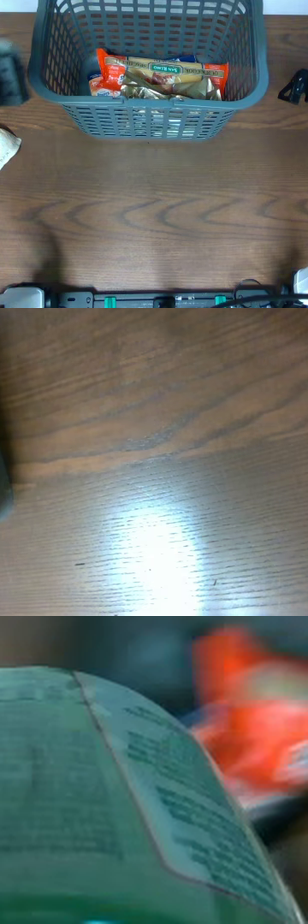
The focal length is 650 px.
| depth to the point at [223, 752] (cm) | 42 |
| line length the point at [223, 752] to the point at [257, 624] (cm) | 15 |
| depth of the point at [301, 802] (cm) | 42 |
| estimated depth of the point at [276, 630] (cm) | 53 |
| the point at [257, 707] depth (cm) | 43 |
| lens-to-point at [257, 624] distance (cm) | 53 |
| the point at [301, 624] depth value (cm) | 53 |
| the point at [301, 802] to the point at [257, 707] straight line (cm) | 6 |
